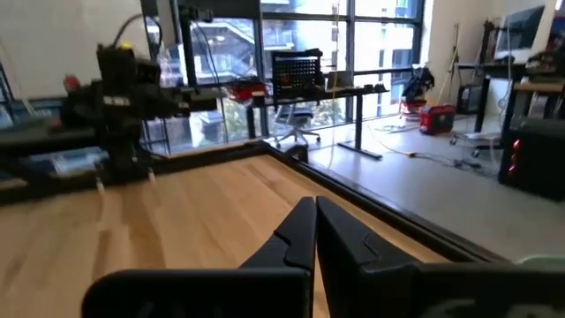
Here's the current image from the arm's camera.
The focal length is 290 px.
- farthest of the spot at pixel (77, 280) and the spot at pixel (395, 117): the spot at pixel (395, 117)
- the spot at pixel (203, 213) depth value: 0.51 m
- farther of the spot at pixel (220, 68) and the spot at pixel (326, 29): the spot at pixel (326, 29)
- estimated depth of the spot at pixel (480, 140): 3.45 m
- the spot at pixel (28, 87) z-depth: 2.51 m
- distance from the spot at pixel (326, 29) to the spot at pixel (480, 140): 2.50 m
